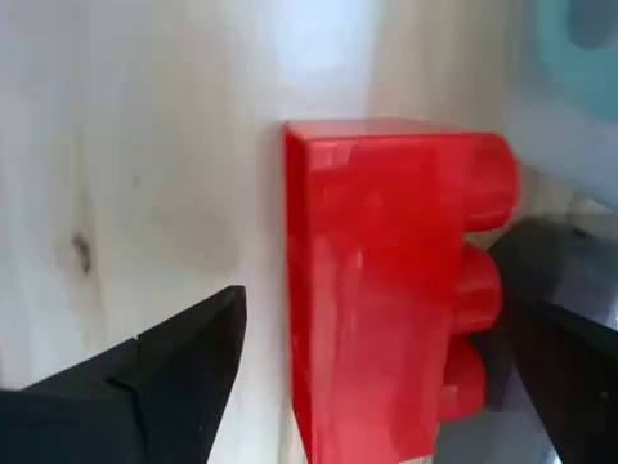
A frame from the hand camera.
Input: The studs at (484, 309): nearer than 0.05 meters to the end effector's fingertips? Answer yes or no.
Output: yes
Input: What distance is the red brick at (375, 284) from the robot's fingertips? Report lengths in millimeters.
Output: about 19 millimeters
